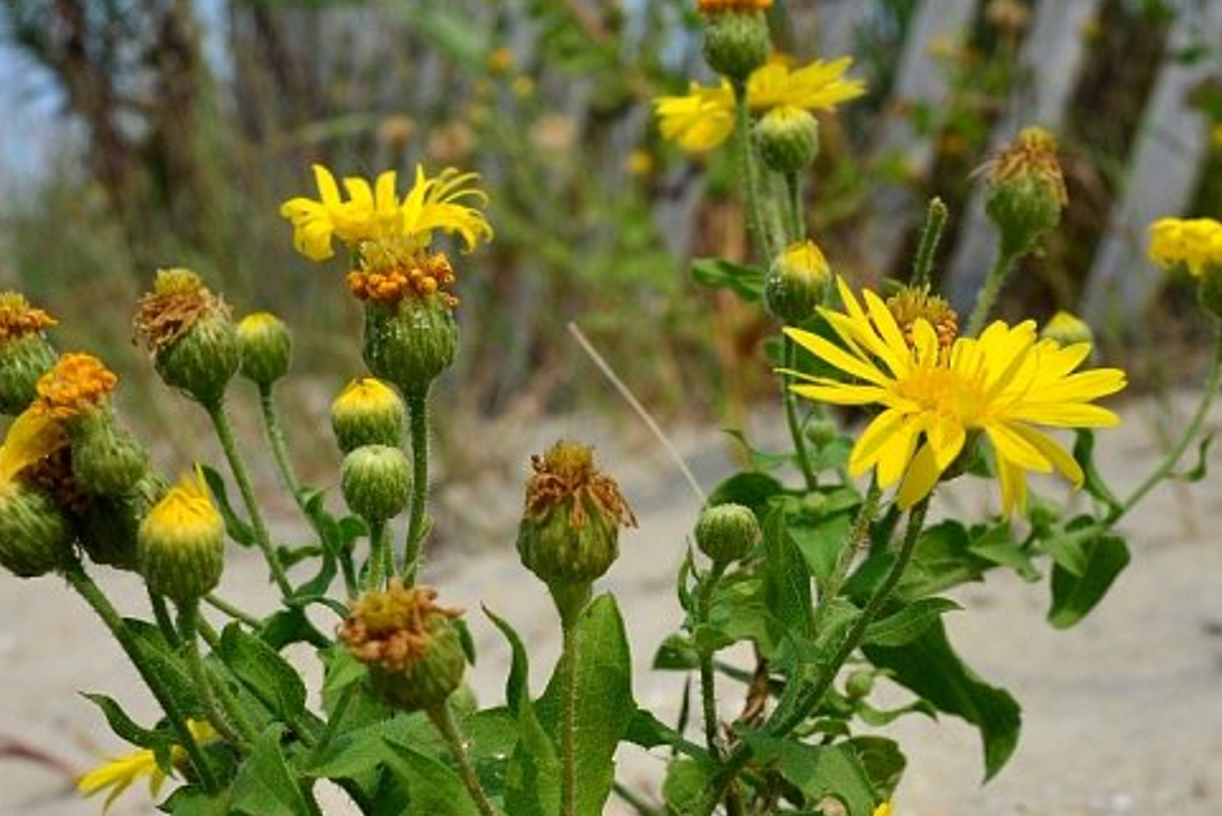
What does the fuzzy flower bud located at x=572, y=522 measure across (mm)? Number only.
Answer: 8
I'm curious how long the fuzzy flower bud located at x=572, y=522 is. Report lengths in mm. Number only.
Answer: 12
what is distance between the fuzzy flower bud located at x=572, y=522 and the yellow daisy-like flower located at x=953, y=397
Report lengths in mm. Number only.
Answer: 27
